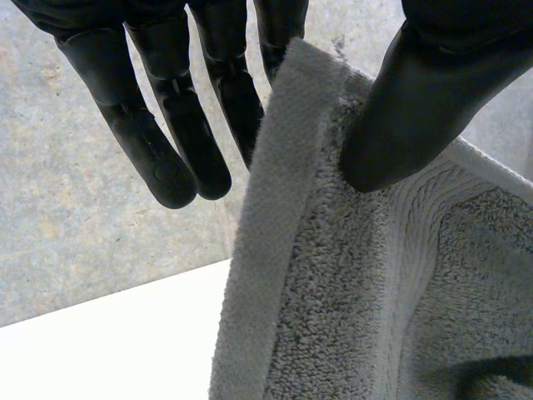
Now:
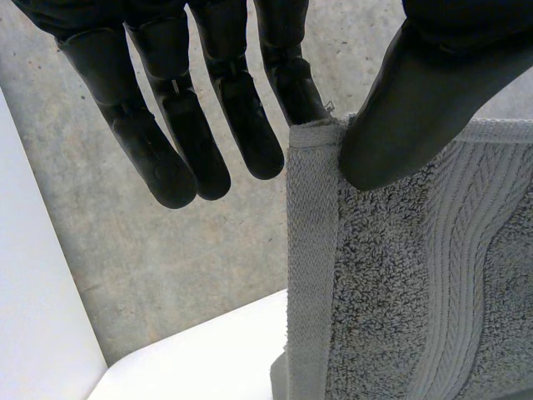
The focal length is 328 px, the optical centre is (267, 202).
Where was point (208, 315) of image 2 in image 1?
[34, 312]
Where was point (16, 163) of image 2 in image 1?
out of view
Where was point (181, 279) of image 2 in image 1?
[5, 273]
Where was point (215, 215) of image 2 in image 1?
[56, 208]
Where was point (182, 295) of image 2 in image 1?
[3, 290]
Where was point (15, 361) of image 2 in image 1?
out of view
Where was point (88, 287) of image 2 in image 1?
out of view
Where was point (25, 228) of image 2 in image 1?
out of view
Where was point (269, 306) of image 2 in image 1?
[103, 308]
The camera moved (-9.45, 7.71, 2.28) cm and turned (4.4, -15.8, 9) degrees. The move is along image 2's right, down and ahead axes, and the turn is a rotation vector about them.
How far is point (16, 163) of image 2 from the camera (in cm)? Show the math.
Match in image 1: out of view, so can't triangulate
Estimated depth ~ 53.5 cm
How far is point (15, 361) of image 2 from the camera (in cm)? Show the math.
Match in image 1: out of view, so can't triangulate
Estimated depth ~ 37.9 cm
